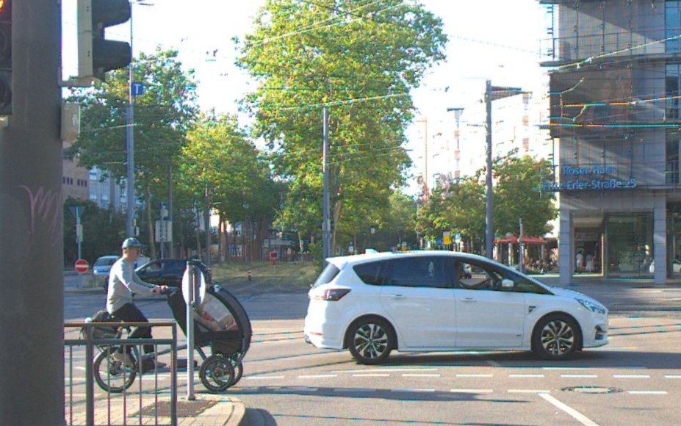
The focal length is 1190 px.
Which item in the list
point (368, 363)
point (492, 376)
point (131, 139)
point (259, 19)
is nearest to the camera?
point (492, 376)

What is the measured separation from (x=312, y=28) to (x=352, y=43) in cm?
297

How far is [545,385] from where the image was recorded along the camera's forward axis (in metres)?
14.5

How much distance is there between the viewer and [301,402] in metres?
12.9

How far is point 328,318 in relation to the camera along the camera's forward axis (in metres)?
18.1

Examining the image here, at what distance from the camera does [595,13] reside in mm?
63657

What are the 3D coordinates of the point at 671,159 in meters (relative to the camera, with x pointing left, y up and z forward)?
(-17.15, 2.65, 60.33)

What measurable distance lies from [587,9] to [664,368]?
164 feet

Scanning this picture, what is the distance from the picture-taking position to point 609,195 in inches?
2478

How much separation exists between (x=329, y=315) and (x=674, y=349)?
577 cm

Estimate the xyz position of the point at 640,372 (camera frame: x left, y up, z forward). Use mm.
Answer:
(-4117, -2074, 15948)

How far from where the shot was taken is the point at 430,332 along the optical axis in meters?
17.9

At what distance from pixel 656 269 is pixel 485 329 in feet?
152

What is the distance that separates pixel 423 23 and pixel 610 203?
1757 centimetres

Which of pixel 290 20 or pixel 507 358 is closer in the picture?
pixel 507 358

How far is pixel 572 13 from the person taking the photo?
64.3m

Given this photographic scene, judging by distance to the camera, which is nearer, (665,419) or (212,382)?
(665,419)

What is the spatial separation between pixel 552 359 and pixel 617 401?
514 centimetres

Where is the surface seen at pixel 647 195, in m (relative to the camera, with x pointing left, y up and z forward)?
(-16.30, 0.92, 62.00)

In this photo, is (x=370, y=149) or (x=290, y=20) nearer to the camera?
(x=290, y=20)

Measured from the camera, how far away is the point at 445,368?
16.7 metres

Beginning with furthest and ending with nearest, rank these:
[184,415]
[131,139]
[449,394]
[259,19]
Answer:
1. [259,19]
2. [131,139]
3. [449,394]
4. [184,415]

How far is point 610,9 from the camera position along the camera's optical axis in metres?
63.4
